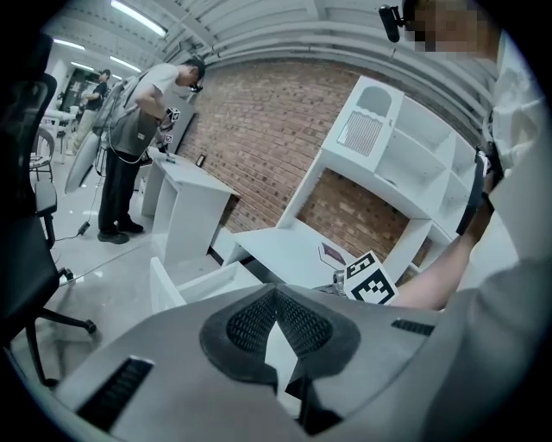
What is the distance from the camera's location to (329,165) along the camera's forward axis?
2.595 ft

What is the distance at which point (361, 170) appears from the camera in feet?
1.90

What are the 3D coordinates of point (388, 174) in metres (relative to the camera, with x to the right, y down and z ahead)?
(0.751, -0.308, 0.675)

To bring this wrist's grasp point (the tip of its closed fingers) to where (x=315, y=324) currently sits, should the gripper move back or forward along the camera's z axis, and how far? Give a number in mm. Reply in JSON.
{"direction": "back", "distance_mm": 49}

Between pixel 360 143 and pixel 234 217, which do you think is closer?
pixel 360 143

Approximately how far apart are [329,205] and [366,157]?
428mm

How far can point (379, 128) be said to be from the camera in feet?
1.60

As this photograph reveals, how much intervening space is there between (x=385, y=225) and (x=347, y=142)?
24.57 inches

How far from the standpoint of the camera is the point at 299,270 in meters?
0.43

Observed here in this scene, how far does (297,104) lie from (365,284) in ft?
4.65

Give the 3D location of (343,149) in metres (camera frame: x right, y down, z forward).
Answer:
(0.351, -0.366, 0.573)

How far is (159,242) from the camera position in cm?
91.8

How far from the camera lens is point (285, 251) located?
52.3cm

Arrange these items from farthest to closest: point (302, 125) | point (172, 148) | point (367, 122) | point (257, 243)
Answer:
1. point (172, 148)
2. point (302, 125)
3. point (367, 122)
4. point (257, 243)

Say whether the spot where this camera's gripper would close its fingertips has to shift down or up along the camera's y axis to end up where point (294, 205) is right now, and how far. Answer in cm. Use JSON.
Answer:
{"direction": "up", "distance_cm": 14.5}

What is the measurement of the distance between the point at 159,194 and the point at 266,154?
955 mm

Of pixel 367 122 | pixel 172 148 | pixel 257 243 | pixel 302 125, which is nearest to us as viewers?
pixel 257 243

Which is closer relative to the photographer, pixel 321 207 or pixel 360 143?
pixel 360 143

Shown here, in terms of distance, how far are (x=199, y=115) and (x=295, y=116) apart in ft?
5.13

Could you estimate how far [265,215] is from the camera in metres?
1.11

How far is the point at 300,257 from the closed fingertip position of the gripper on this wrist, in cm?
45.5

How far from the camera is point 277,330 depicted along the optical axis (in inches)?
14.29

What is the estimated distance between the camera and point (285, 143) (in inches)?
40.01

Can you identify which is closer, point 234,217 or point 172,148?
point 234,217

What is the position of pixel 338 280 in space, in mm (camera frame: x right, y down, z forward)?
(113, 106, 207)

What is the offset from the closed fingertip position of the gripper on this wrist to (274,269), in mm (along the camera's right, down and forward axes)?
(-9, 88, 254)

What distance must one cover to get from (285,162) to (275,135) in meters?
0.29
